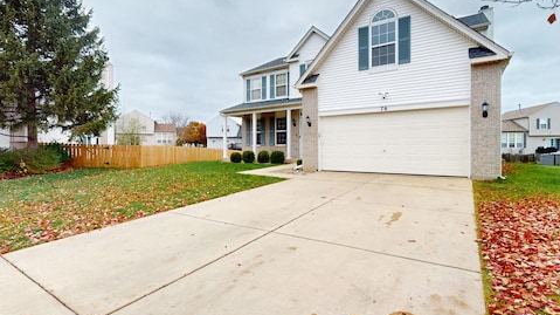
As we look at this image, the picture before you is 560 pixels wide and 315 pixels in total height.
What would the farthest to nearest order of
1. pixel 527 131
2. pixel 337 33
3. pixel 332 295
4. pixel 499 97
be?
1. pixel 527 131
2. pixel 337 33
3. pixel 499 97
4. pixel 332 295

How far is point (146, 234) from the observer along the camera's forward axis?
4.13 m

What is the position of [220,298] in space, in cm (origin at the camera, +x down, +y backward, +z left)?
(122, -242, 52)

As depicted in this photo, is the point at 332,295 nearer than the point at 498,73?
Yes

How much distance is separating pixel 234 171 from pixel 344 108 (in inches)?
204

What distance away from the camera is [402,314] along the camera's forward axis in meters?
2.15

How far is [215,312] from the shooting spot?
2.21 metres

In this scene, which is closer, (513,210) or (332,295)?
(332,295)

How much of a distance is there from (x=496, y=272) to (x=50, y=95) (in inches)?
603

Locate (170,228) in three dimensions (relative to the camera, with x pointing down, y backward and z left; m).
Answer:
(1.12, -4.37, 1.73)

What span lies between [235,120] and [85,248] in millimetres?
45326

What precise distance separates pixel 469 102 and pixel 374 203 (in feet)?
17.7

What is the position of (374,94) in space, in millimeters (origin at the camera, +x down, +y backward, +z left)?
(-2327, -9931, -3475)

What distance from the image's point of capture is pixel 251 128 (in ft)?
57.5

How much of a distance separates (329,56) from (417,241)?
8855 millimetres

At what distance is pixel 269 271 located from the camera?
2.90 meters

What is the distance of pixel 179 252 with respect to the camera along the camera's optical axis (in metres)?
3.47

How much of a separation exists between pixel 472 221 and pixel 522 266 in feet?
5.33

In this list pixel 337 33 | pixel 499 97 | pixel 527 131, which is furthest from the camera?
pixel 527 131

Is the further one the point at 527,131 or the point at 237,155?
the point at 527,131

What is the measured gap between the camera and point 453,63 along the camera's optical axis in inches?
339

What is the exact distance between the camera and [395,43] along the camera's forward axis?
9434 millimetres

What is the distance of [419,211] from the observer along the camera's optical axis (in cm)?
507
